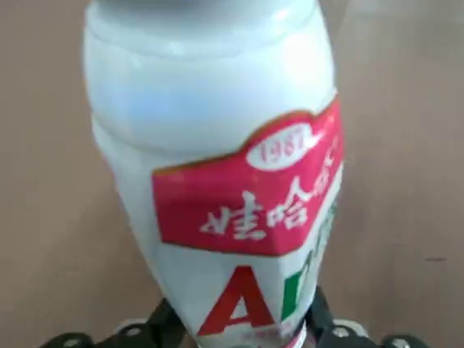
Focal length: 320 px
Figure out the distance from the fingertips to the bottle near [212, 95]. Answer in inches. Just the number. 4.9
